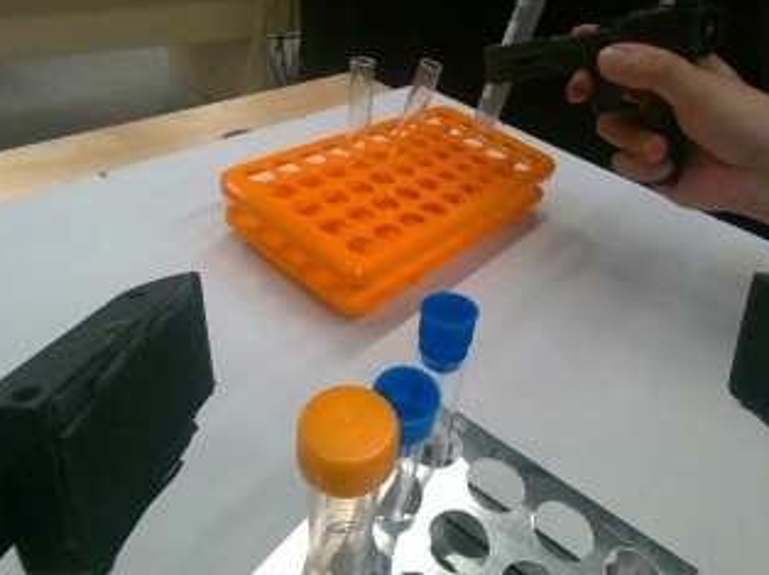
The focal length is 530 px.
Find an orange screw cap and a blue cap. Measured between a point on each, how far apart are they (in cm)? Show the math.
Orange screw cap: pixel (346, 446), depth ~ 10.2 cm
Blue cap: pixel (405, 385), depth ~ 12.1 cm
Offset across the image ~ 1.4 cm
Depth offset = 12.1 - 10.2 = 1.9 cm
Straight-line distance = sqrt(offset across the image**2 + depth offset**2) = sqrt(1.4**2 + 1.9**2) = 2.4 cm
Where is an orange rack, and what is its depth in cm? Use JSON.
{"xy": [361, 214], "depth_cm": 32.7}
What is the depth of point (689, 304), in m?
0.40
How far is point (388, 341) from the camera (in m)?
0.31
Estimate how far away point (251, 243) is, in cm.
35.6
